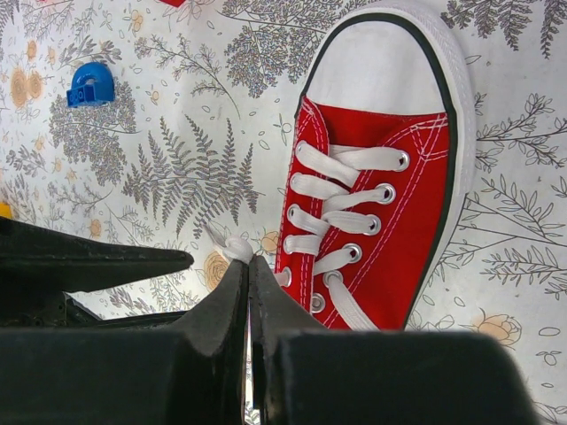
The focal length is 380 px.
**How do pixel (353, 326) and pixel (90, 195) compare, which is closer to the camera?**
Pixel (353, 326).

**How far is pixel (164, 292) from me, looking through this camera (mm)?**
339 millimetres.

**Give the 3D distance separating pixel (13, 74) and pixel (90, 195). Give it in mm.**
205 millimetres.

**At what distance from the camera does pixel (421, 185) appear (mm)?**
181 millimetres.

**distance camera pixel (13, 74)
Give it in mm.**
439 millimetres.

**Which object lies further away from the lens, pixel (77, 124) or pixel (274, 197)?**
Pixel (77, 124).

**What is the true 3D distance from pixel (164, 292) to pixel (77, 124) (mm)?**
200 millimetres.

